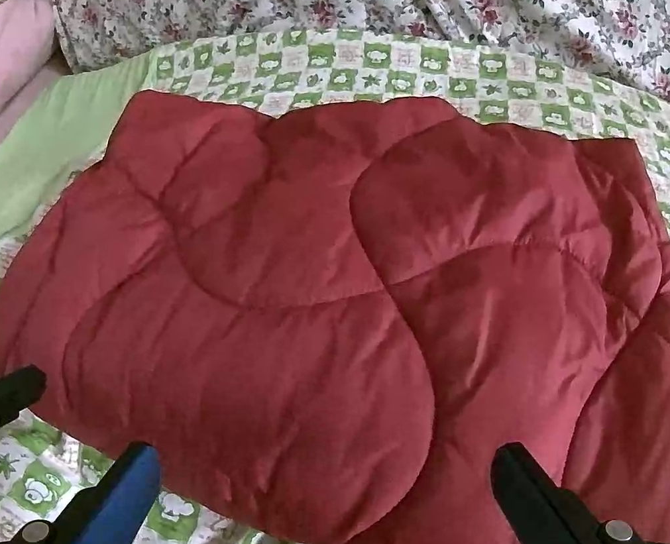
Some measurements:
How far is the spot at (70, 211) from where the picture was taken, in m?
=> 0.290
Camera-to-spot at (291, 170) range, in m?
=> 0.257
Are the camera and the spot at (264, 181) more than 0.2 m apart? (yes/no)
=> yes
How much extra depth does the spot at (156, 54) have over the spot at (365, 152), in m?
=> 0.355
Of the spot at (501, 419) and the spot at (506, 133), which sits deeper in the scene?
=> spot at (506, 133)
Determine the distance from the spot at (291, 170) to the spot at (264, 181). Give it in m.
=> 0.020
